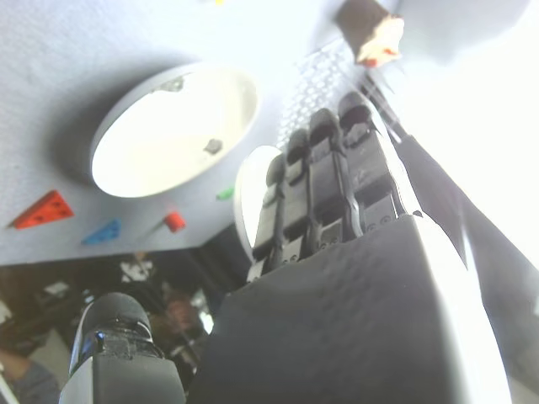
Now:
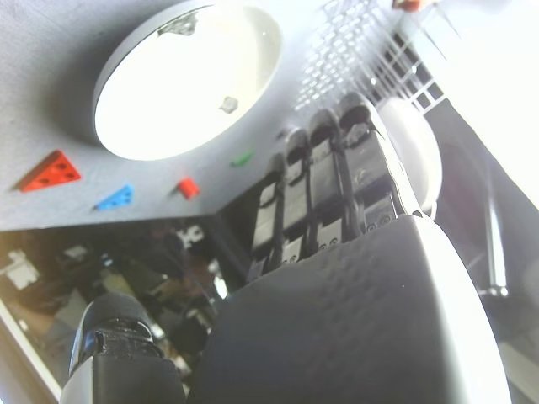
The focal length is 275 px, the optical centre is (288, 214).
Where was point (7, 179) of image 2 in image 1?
[4, 218]
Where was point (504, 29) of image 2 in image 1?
[454, 78]
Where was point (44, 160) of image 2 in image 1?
[40, 199]
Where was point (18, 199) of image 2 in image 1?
[12, 236]
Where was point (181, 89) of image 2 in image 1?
[170, 134]
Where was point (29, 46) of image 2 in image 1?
[39, 105]
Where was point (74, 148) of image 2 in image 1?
[70, 188]
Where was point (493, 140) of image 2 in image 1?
[456, 172]
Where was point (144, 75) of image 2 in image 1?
[137, 124]
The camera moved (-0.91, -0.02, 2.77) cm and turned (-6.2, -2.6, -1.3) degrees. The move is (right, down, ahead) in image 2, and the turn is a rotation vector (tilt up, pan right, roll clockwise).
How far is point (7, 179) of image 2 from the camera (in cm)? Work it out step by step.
In image 1: (4, 218)
Lens distortion: too large to triangulate
Depth: about 22.6 cm
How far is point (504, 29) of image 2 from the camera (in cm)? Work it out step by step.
In image 1: (454, 78)
Lens distortion: too large to triangulate
Depth: about 37.4 cm
